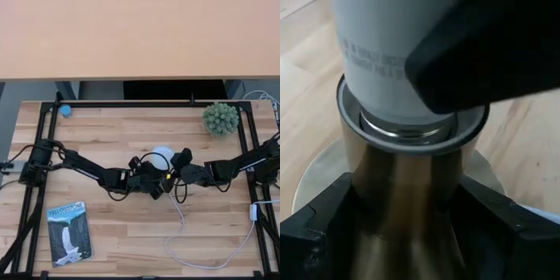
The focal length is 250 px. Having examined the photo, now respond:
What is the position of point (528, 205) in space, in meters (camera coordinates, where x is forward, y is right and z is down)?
(0.159, 0.063, 0.038)

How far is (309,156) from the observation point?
6.18 inches

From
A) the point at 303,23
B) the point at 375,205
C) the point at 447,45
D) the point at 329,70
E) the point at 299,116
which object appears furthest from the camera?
the point at 303,23

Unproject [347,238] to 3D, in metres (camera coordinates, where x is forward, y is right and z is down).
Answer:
(0.081, -0.024, 0.033)

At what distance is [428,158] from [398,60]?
2.7 centimetres

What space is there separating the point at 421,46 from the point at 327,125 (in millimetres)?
137

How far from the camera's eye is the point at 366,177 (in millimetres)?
78

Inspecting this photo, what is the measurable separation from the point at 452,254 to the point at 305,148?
11.2 cm

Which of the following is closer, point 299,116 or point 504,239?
point 504,239

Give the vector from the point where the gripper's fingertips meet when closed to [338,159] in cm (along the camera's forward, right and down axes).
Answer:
(4.1, -4.3, -0.8)

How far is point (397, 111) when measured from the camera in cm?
6.3

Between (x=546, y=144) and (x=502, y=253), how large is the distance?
0.136 metres

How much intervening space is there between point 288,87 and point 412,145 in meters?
0.162

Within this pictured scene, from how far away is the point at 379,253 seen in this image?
0.349 ft

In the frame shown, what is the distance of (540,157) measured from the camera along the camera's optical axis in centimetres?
18.0

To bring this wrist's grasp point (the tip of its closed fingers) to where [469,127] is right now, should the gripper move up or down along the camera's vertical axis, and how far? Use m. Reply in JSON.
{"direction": "up", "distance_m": 0.023}

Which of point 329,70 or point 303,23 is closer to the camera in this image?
point 329,70

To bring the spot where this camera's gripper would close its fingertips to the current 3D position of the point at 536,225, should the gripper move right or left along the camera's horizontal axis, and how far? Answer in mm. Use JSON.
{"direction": "right", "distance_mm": 36}

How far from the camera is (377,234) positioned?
0.103 metres

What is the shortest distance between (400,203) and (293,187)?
9.4cm

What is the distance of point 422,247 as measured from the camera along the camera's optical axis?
107 mm

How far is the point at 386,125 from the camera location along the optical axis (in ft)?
0.218

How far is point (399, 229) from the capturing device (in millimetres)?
96

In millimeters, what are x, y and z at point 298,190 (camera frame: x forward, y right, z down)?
(135, -69, 29)

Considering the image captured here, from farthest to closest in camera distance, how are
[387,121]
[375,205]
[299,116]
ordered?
[299,116] > [375,205] > [387,121]

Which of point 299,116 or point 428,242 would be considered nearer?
point 428,242

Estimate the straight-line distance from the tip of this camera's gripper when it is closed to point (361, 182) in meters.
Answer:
0.030
